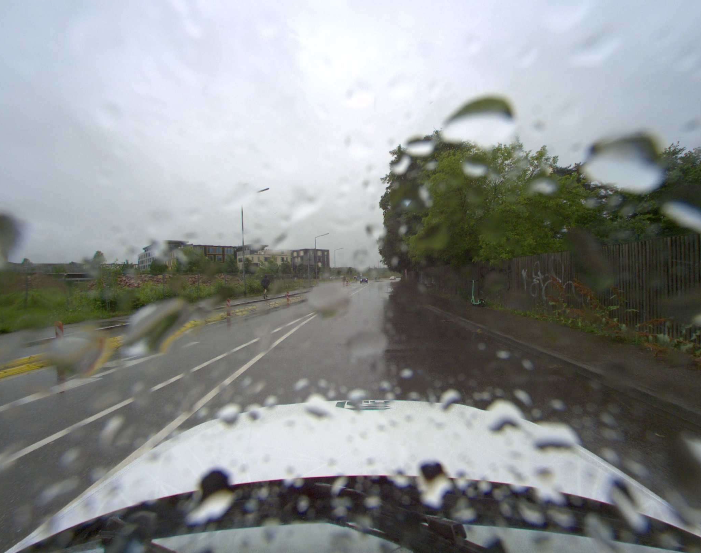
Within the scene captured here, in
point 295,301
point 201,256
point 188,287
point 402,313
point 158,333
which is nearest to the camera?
point 158,333

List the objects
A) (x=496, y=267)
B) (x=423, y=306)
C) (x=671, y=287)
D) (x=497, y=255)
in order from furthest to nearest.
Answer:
1. (x=423, y=306)
2. (x=496, y=267)
3. (x=497, y=255)
4. (x=671, y=287)

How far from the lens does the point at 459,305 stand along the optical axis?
592 inches

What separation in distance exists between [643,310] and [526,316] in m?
3.87

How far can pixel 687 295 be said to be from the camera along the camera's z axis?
5.79m

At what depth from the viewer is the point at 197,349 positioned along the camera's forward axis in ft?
41.9

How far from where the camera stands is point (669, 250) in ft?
20.1

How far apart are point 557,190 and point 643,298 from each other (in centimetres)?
974

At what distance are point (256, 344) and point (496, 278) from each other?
1087 cm

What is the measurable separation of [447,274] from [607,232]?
38082mm

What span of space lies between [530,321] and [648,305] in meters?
3.05

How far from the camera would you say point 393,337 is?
8263 mm

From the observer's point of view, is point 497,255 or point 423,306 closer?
point 497,255

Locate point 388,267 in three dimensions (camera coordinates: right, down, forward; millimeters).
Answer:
(8120, -1962, 70560)

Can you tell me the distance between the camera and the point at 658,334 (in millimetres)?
6335

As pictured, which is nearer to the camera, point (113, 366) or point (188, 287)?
point (113, 366)

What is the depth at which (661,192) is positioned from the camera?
46.3m

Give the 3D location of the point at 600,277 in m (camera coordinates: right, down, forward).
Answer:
(6.11, 0.02, 7.93)

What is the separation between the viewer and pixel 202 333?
13419 millimetres

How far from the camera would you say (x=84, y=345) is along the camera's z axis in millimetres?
6956

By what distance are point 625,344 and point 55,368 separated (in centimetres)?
1113

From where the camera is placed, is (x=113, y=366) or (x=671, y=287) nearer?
(x=671, y=287)

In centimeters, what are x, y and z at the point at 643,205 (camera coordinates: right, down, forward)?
(4244, -1017, 4672)
